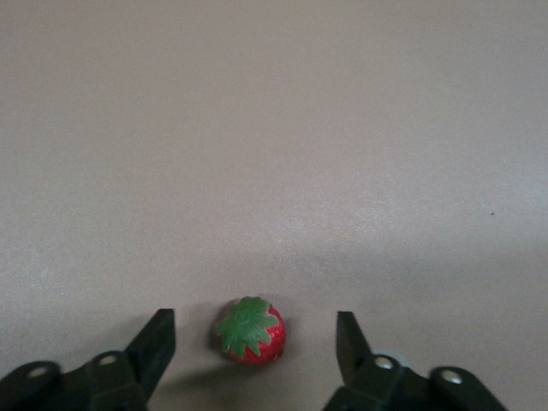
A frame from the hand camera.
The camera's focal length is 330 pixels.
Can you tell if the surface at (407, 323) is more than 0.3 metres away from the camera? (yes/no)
no
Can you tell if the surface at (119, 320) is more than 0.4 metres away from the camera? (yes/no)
no
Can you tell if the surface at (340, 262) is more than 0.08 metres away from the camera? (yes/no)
yes
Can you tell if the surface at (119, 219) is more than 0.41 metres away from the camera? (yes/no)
no
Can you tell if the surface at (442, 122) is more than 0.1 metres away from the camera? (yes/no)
yes
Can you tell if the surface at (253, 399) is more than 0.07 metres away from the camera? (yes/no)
yes
